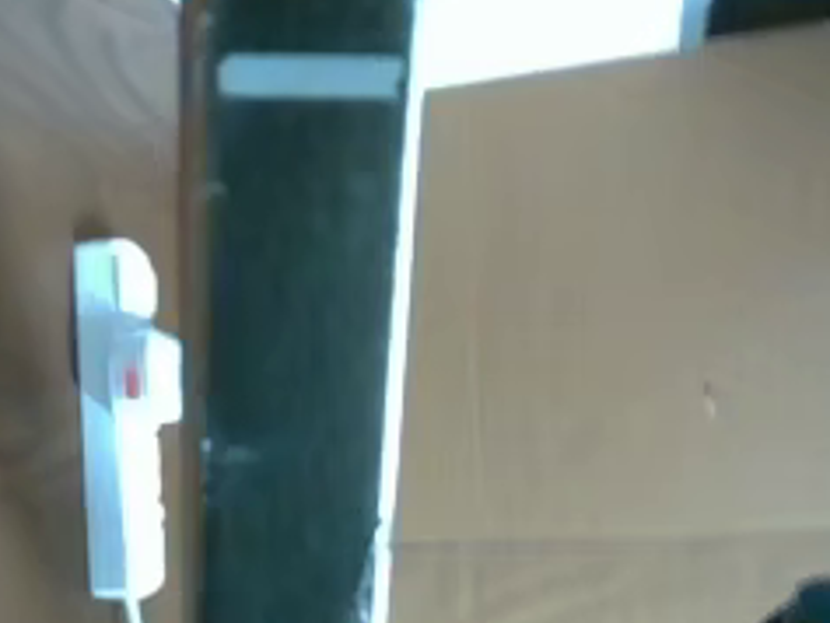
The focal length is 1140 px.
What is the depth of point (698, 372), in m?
0.956
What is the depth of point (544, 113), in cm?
99.9
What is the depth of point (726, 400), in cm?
94.8
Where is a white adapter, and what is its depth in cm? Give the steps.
Pixel: (127, 355)
Edges: (121, 238), (142, 595)
Apparent size = sqrt((142 - 121)^2 + (595 - 238)^2) = 358 px
Physical size: about 20.7 cm
Distance = focal length * physical size / apparent size = 1140 * 20.7 / 358 = 65.9 cm
